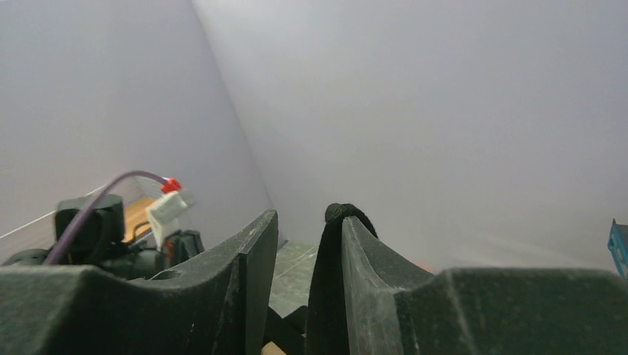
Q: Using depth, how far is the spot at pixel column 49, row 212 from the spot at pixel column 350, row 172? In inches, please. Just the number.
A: 27.0
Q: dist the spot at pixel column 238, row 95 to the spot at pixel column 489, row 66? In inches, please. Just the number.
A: 26.8
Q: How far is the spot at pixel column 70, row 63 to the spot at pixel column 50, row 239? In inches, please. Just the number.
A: 14.9
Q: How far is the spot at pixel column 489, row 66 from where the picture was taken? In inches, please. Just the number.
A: 21.2
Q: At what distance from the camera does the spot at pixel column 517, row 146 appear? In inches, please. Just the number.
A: 22.9
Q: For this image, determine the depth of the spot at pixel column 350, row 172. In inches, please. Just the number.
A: 33.9
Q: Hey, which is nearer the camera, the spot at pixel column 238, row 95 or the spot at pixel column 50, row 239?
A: spot at pixel column 50, row 239
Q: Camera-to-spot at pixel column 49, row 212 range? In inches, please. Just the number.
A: 26.4
